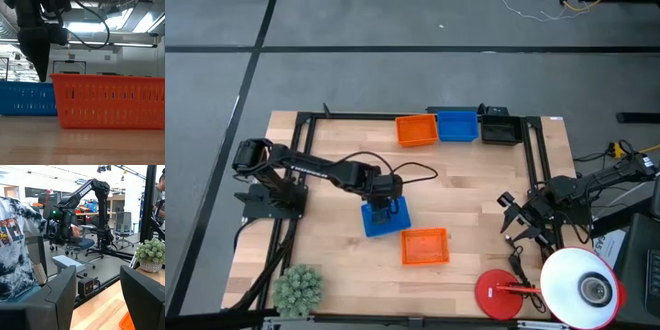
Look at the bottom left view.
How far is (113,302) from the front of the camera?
0.394 m

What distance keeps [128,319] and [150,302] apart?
0.306 m

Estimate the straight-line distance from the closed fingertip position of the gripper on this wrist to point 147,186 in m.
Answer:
0.648

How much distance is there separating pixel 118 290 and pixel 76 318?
0.177 m

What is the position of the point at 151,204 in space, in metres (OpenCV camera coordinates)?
(0.298, -0.188, 0.634)

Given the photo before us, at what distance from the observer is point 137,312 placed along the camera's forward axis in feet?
0.258

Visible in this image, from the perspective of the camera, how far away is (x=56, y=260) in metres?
0.869

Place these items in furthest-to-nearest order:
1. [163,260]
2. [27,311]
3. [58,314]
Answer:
[163,260] > [58,314] > [27,311]

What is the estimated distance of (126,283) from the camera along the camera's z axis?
3.69 inches

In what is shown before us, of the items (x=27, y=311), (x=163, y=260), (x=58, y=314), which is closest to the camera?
(x=27, y=311)

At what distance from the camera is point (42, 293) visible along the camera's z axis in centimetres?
6.4

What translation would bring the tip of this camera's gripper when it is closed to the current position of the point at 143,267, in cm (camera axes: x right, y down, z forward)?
(23.6, 6.1, 48.8)

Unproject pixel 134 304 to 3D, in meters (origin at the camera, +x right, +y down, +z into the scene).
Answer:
(0.029, 0.032, 0.082)

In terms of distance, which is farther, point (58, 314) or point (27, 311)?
point (58, 314)

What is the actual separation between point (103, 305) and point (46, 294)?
0.350m

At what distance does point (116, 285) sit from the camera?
1.586 ft

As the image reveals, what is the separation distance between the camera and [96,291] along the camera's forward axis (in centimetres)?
42.8

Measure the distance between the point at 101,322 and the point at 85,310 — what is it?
0.169 feet

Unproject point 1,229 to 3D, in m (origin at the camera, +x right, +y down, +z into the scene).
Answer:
(-0.283, -0.064, 0.524)

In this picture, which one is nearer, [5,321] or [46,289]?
[5,321]

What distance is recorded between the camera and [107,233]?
804 mm

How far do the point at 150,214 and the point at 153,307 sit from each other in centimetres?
65.8

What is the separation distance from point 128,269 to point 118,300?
34.3cm

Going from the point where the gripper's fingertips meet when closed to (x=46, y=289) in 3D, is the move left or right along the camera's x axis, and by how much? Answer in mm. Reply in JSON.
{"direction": "left", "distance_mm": 29}

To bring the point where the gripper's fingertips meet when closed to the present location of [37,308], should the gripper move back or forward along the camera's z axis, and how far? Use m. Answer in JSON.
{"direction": "back", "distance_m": 0.071}

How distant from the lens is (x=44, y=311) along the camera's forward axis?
43mm
